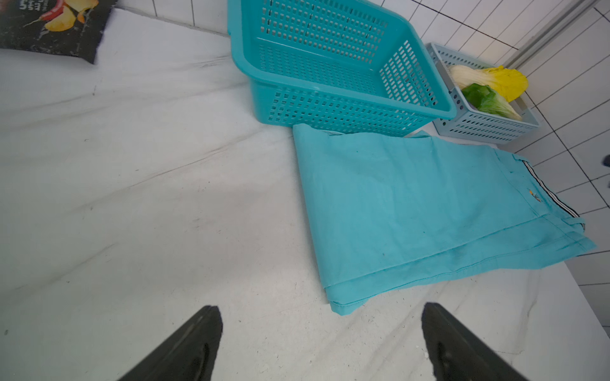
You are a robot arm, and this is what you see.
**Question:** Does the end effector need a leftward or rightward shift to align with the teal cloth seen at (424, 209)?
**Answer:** right

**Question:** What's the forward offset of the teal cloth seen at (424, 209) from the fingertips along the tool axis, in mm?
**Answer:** 226 mm

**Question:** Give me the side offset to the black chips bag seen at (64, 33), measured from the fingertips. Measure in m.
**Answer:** 0.305 m left

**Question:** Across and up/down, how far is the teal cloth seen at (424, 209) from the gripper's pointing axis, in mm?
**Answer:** 178 mm right; 90 mm down

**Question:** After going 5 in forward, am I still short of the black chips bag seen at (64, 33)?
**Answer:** yes

